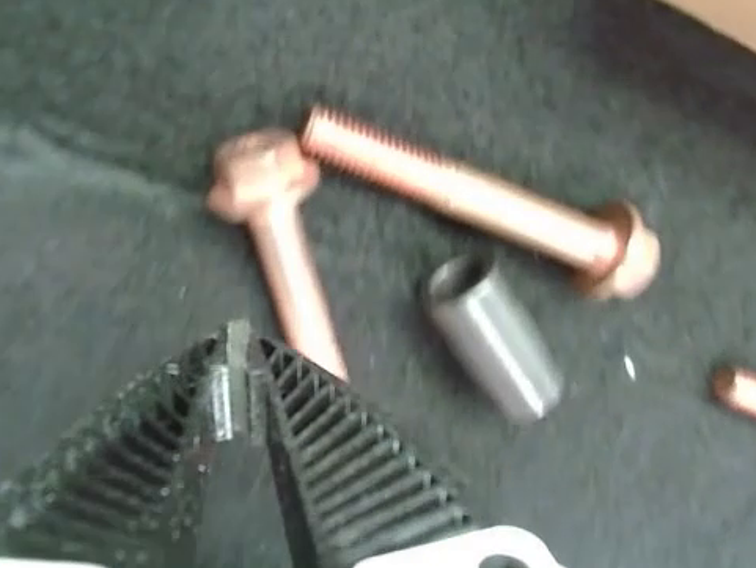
In the real world, the longest dimension of the loose sleeve is about 3cm.
From the copper bolt at (x=278, y=238) to the loose sleeve at (x=495, y=337) it is 4cm.
